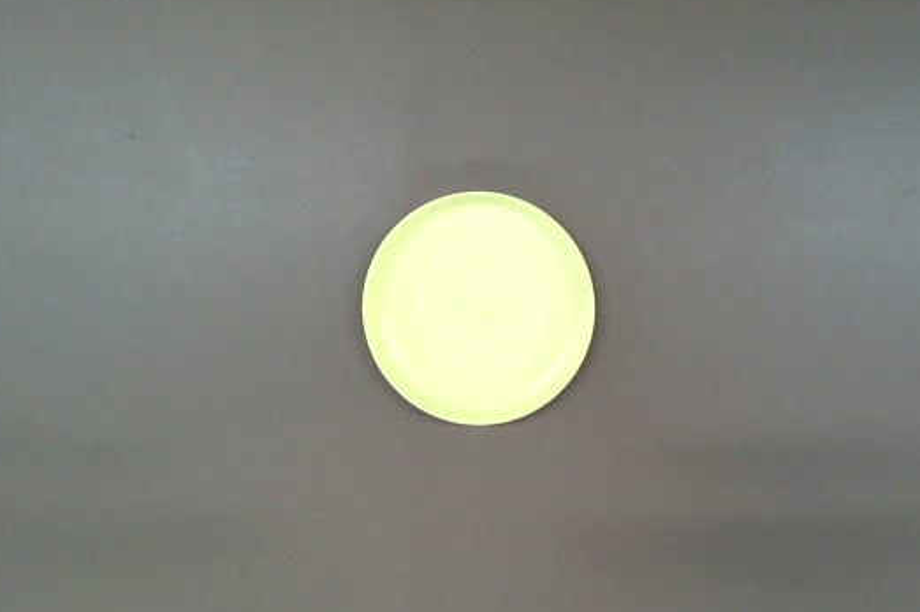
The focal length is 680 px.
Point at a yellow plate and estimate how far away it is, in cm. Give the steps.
Pixel: (477, 298)
Opposite edges: (478, 192), (478, 424)
Apparent size = 424 - 192 = 232 px
Real size ≈ 18.4 cm
Depth = focal length * real size / apparent size = 680 * 18.4 / 232 = 53.9 cm
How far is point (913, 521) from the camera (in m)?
0.570
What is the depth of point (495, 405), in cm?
55.8
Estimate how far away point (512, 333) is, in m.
0.553
